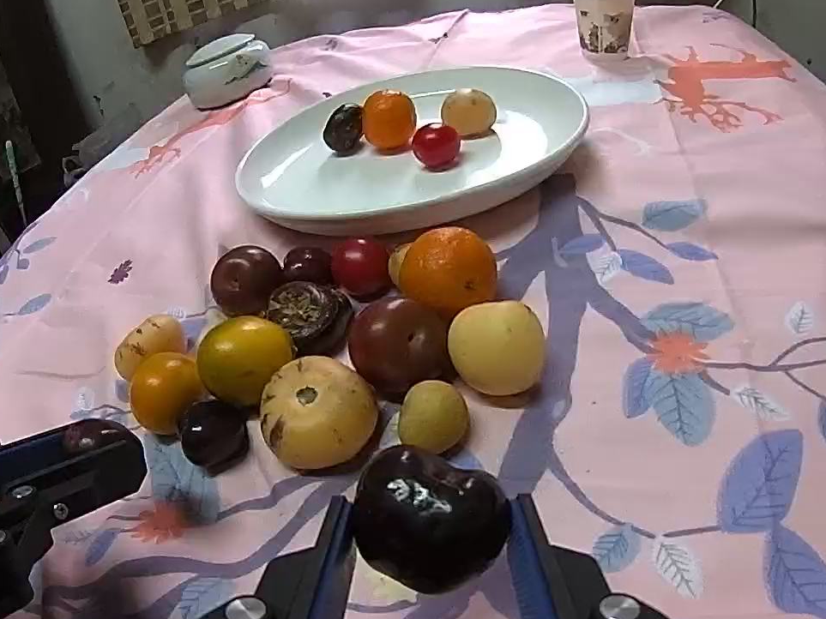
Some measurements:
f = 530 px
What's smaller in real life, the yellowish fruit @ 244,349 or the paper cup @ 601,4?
The yellowish fruit
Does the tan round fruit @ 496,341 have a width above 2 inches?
No
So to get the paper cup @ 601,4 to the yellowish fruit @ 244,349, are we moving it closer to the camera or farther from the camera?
Closer
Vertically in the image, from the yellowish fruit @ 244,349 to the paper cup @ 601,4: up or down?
Up
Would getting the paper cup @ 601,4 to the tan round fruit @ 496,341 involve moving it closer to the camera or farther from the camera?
Closer
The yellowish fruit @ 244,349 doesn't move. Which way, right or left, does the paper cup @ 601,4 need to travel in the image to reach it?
Left
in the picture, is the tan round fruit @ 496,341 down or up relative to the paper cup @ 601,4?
Down
